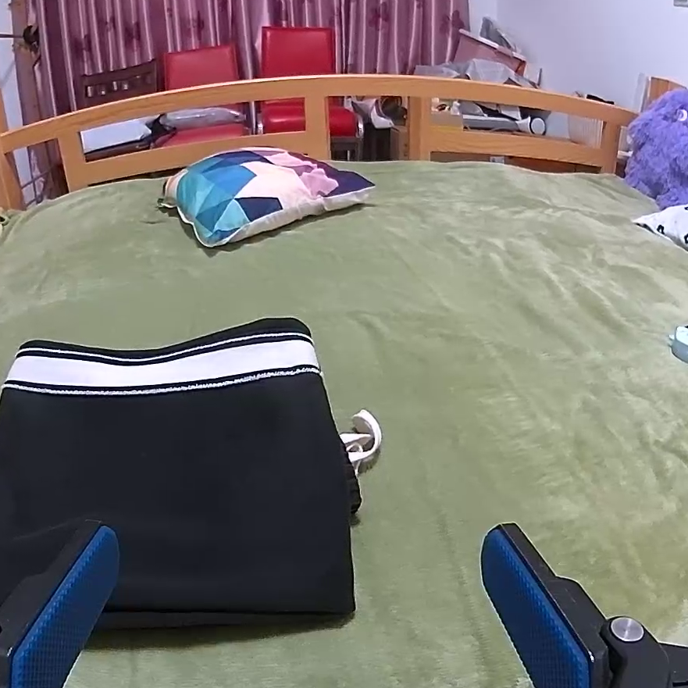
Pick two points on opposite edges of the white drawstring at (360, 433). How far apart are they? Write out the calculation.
Physical size ≈ 4.7 cm
Edges: (353, 415), (373, 465)
Size in pixels = sqrt((373 - 353)^2 + (465 - 415)^2) = 54 px
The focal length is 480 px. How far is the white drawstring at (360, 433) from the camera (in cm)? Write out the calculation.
Depth = focal length * physical size / size in pixels = 480 * 4.7 / 54 = 41.8 cm
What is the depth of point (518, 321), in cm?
55.0
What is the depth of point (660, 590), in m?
0.263
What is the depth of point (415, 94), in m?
1.033
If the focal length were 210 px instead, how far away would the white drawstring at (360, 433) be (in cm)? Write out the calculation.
Depth = focal length * physical size / size in pixels = 210 * 4.7 / 54 = 18.3 cm
